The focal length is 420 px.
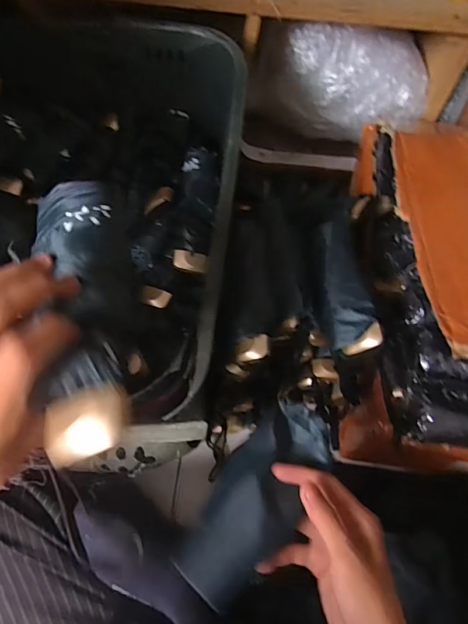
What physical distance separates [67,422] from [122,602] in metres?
0.378

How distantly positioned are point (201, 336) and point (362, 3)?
1.814ft

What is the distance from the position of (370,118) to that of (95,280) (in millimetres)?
698

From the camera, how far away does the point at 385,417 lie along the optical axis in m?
0.506

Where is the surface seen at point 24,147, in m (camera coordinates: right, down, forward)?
(-0.278, -0.218, 0.558)

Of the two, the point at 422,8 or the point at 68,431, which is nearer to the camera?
the point at 68,431

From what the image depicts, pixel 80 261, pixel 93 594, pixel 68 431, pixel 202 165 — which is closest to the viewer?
pixel 68 431

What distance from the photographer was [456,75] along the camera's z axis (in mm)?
685

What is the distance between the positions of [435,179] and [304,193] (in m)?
0.363

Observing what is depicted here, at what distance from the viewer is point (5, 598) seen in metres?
0.458

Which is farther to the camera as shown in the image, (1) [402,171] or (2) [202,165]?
(2) [202,165]

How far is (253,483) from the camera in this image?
0.344 metres

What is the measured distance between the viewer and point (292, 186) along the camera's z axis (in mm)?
858

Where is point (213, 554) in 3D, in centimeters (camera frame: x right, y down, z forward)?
(-1.6, 18.5, 32.0)

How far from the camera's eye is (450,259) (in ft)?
1.469

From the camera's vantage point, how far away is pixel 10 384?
0.649 feet

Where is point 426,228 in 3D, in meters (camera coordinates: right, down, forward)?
(0.218, -0.094, 0.476)

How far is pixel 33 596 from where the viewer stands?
462 millimetres

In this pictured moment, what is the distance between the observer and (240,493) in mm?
340

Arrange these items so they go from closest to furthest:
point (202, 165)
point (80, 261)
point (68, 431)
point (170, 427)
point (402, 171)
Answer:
point (68, 431) < point (80, 261) < point (170, 427) < point (402, 171) < point (202, 165)

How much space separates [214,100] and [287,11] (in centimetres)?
15.2

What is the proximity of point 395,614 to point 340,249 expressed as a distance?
1.202ft

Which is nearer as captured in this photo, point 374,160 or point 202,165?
point 202,165
